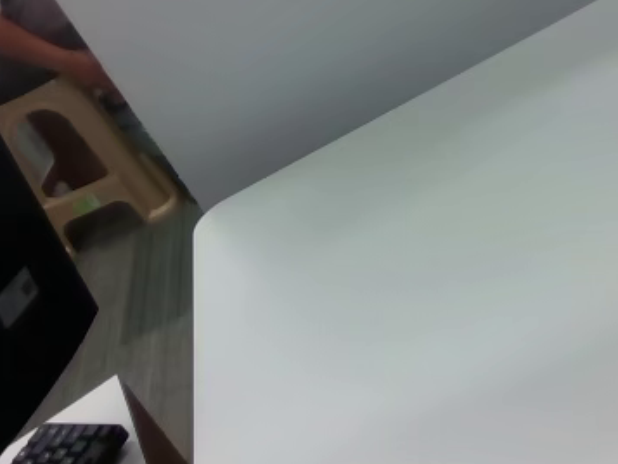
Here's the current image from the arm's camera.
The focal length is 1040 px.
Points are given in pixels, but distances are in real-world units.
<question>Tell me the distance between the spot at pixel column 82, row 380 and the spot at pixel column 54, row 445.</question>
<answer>around 122.5 cm</answer>
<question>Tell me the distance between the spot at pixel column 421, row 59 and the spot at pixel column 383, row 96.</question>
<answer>around 4.3 cm</answer>
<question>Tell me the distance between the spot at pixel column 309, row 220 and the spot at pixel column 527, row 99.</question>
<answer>around 16.9 cm</answer>
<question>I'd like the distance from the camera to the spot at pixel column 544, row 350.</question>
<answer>around 50.4 cm</answer>
